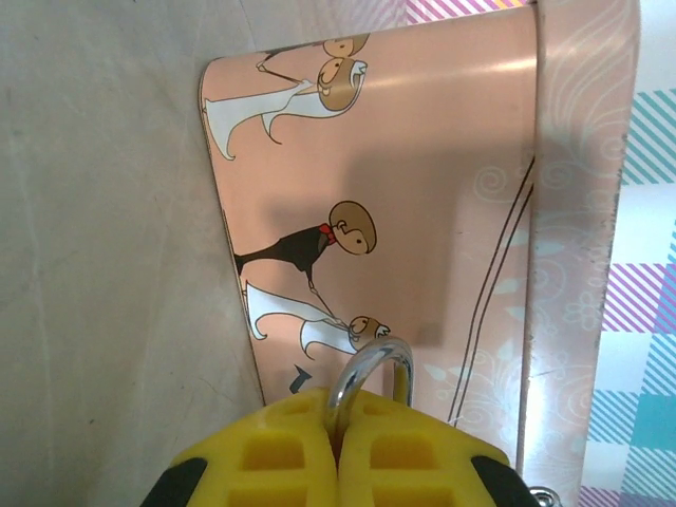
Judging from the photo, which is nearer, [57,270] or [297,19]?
[57,270]

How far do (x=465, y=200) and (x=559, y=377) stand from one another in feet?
0.153

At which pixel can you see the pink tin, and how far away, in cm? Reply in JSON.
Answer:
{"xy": [423, 158], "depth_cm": 8.3}

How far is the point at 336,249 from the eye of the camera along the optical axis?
0.316 ft

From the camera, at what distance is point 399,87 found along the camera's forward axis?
79 mm

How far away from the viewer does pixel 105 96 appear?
0.072 meters

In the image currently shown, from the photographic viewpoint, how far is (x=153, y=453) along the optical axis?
0.083 m

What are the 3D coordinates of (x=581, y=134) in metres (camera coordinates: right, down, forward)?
(0.045, -0.022, 0.073)

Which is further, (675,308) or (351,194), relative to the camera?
(675,308)

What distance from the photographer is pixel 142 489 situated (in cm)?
8.0

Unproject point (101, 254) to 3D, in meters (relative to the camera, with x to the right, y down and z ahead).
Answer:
(-0.040, 0.000, 0.071)

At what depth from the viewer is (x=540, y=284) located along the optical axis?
0.086 metres

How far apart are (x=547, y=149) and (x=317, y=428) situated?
65 mm

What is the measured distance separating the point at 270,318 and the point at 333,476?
0.056 m

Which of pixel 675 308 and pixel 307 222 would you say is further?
pixel 675 308

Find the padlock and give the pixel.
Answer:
(372, 371)

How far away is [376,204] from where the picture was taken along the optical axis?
3.51 inches

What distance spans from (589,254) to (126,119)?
0.092 metres

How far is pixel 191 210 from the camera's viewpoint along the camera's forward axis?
9.4cm
